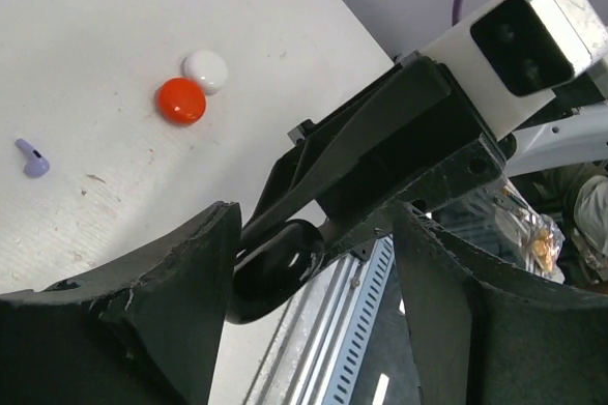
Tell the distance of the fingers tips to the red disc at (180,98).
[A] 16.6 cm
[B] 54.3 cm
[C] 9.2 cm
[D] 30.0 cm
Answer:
D
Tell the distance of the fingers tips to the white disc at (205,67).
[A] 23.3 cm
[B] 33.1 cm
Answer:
B
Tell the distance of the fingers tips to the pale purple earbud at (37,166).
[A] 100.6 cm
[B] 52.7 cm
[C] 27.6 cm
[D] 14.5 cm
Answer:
C
